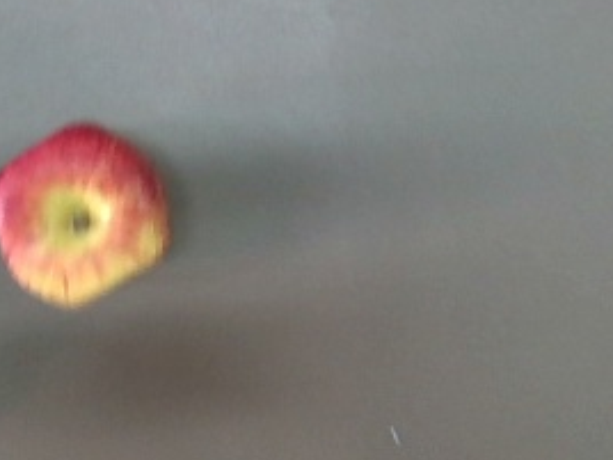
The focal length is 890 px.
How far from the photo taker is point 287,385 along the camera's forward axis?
40.4 centimetres

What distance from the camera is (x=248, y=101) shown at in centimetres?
37.8

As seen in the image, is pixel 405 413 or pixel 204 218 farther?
pixel 405 413

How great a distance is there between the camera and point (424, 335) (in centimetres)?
40.9

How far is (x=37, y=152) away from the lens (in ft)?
1.100

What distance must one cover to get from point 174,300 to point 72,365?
0.055 metres

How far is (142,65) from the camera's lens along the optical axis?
14.49 inches

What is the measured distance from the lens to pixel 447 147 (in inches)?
15.54

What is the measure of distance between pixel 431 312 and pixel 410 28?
0.124 m

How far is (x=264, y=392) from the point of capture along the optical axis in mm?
403

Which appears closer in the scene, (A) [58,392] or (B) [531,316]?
(A) [58,392]

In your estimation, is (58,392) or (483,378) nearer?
(58,392)

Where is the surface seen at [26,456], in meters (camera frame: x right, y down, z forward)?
(-0.127, 0.104, 0.392)

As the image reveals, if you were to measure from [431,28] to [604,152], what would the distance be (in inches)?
3.64

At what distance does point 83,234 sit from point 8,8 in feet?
0.339

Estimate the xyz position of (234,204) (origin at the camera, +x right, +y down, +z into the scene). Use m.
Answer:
(-0.032, -0.011, 0.385)

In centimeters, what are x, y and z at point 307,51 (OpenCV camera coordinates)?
(0.0, -7.5, 37.8)

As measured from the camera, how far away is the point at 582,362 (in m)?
0.423

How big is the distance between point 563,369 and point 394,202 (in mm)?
108

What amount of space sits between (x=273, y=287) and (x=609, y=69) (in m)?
0.169

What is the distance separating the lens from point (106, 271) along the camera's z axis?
34.4 centimetres
